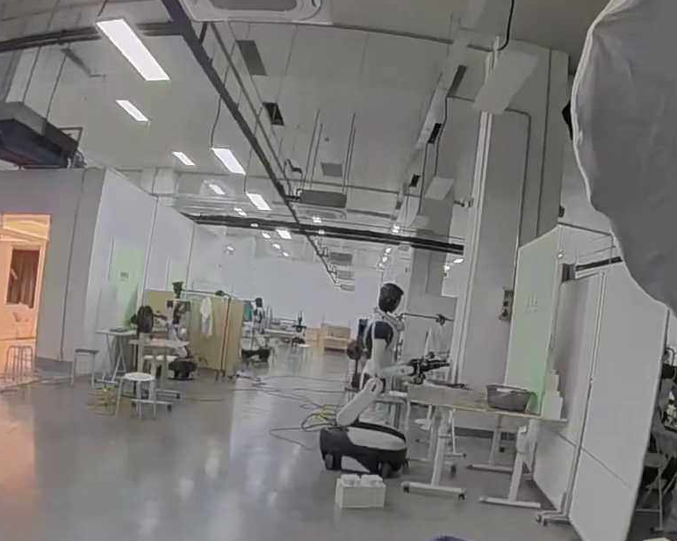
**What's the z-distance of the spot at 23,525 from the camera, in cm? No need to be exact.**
Roughly 217 centimeters from the viewpoint.

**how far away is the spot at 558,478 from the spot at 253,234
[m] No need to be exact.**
Roughly 5.33 meters.

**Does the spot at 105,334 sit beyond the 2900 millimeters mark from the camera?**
yes

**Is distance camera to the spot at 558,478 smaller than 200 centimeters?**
no

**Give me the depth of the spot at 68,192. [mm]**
It's about 6532 millimeters away.

